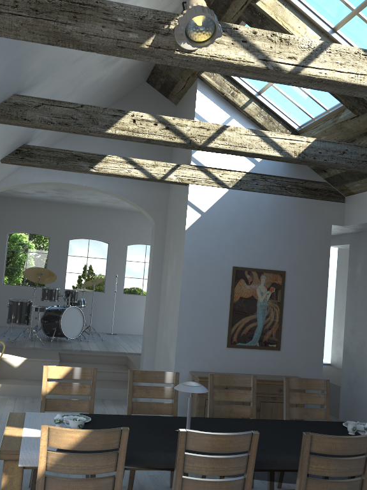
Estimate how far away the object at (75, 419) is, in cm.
413.8
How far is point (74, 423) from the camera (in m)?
3.83
